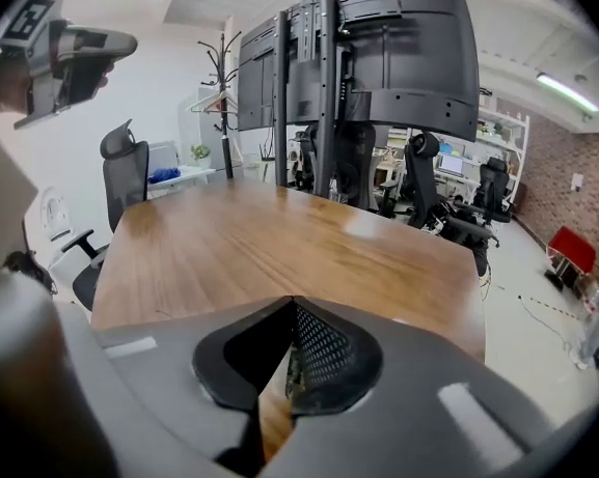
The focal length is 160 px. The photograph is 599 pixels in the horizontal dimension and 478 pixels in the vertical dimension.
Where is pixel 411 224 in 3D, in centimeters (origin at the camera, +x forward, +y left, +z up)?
(85.7, -70.2, 8.0)

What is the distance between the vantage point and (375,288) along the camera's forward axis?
18.7cm

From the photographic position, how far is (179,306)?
0.495 ft

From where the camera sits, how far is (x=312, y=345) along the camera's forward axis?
8.8cm

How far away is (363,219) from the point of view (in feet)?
1.179

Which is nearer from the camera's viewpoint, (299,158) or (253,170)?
(299,158)

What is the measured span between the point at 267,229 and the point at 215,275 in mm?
139

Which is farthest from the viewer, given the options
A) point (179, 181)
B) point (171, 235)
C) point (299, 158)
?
point (299, 158)

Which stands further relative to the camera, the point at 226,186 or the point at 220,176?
the point at 220,176

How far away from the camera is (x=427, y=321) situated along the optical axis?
5.51 inches

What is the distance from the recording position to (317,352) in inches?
3.31

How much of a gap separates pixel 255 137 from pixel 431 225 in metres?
2.153

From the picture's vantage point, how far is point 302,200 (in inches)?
18.21

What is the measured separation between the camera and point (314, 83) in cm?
40.1

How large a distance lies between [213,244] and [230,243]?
0.108 ft

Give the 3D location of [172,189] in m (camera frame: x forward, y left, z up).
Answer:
(0.768, 0.779, 0.293)

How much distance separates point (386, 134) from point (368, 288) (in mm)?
2581
